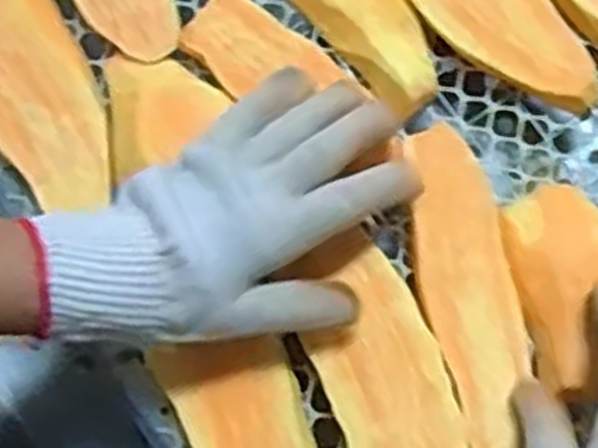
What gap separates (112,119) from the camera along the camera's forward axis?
1.736 ft

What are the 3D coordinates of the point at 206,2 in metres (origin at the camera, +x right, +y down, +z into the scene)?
(-0.051, -0.124, 0.544)

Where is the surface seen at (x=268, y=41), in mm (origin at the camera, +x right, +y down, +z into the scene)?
(-16, -100, 531)

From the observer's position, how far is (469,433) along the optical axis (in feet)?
1.572

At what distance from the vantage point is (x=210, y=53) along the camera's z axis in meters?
0.529

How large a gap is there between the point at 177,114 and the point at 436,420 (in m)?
0.205

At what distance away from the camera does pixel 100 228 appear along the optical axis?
1.482 ft

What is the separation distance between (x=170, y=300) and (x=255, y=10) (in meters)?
0.181

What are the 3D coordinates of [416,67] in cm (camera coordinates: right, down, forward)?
(6.4, -8.6, 52.1)

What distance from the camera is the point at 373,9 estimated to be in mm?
533

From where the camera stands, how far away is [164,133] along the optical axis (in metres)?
0.513

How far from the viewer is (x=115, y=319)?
0.437 metres

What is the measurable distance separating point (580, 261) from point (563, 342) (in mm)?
42

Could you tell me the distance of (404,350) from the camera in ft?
1.595

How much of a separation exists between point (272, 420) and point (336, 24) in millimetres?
216

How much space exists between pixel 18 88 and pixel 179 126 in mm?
87

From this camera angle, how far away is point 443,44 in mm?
529
